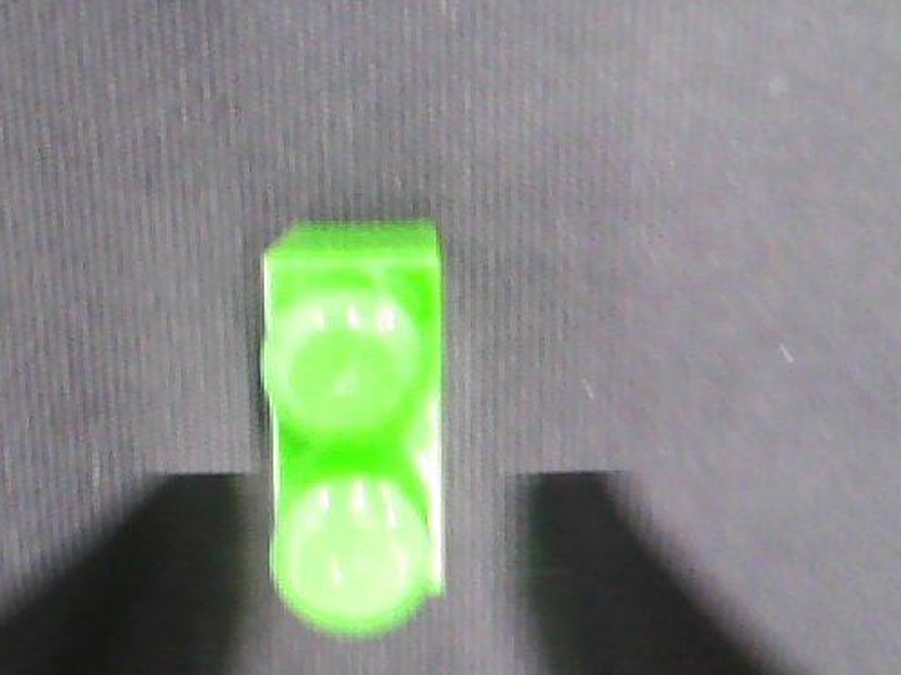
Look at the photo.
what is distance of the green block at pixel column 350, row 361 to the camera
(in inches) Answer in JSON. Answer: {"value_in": 5.6}
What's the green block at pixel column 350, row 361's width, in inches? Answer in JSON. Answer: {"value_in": 1.2}
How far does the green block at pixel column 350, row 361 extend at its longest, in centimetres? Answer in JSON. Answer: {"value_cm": 7.6}
